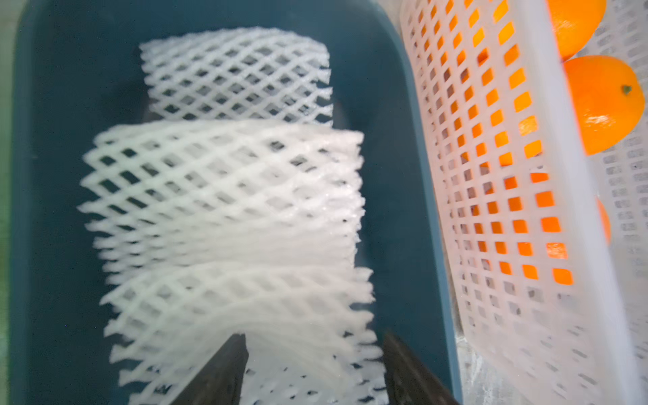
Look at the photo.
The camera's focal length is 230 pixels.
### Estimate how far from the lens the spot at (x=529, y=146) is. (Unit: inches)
roughly 4.0 inches

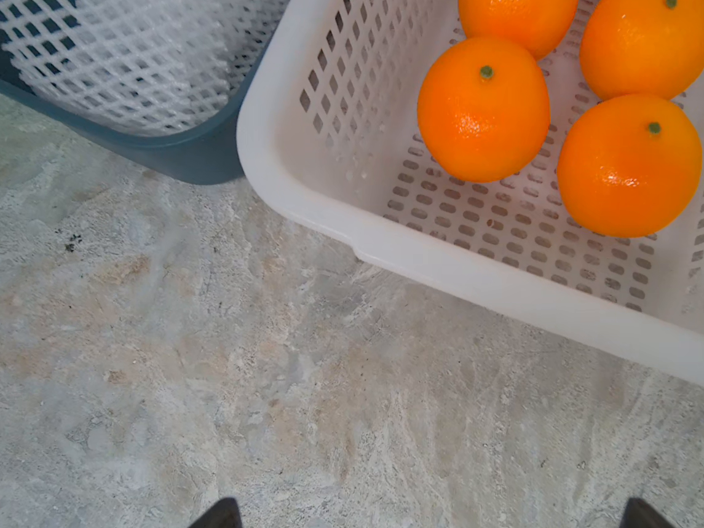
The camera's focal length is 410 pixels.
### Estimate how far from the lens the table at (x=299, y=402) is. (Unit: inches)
roughly 9.8 inches

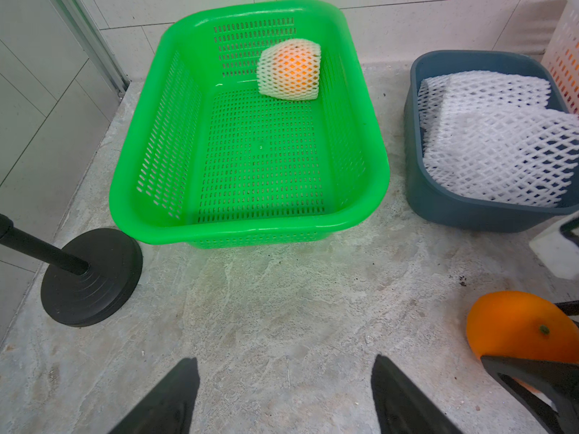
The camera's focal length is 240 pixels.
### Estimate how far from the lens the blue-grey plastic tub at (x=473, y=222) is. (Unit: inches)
roughly 10.6 inches

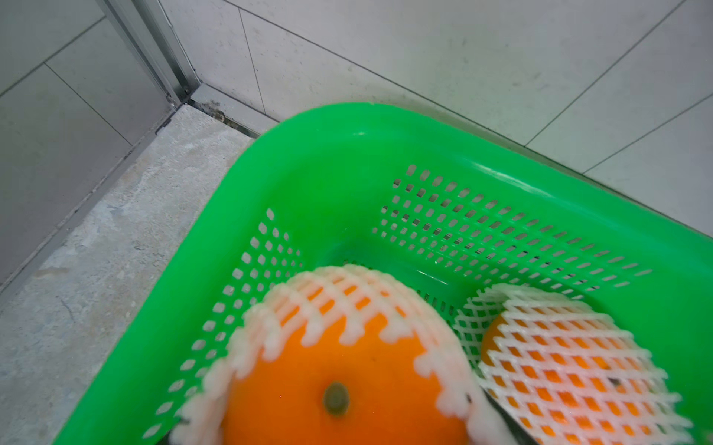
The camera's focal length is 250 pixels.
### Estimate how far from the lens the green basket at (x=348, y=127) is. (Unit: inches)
roughly 4.6 inches

